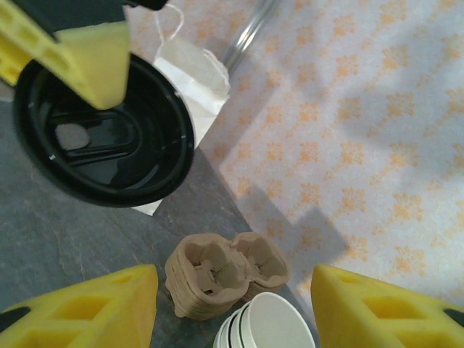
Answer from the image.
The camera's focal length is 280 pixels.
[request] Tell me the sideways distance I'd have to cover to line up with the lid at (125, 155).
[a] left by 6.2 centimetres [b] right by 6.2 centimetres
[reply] a
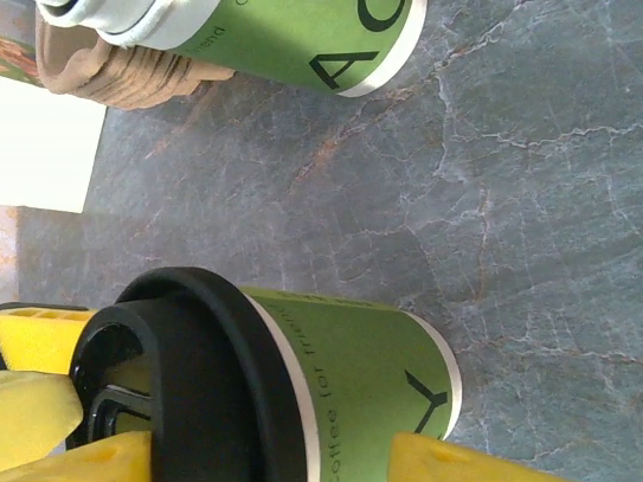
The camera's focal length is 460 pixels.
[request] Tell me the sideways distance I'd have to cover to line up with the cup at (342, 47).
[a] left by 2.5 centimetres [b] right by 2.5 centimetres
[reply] b
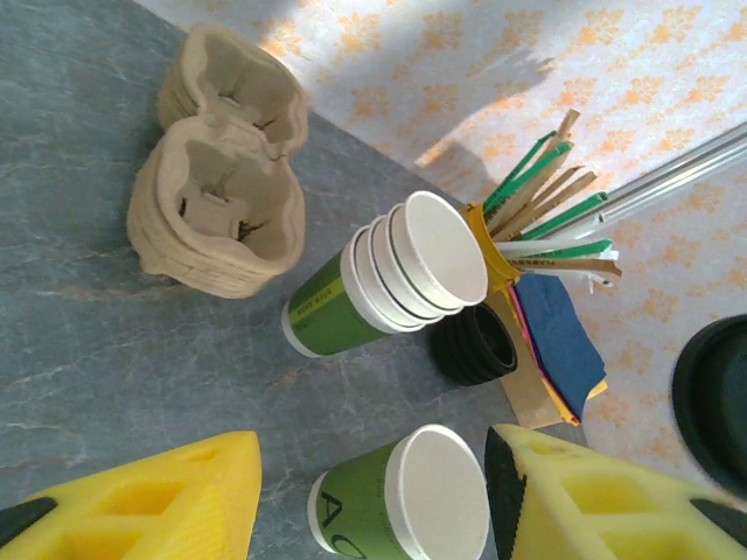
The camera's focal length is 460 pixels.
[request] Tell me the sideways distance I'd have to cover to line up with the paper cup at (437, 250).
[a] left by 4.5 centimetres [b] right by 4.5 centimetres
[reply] b
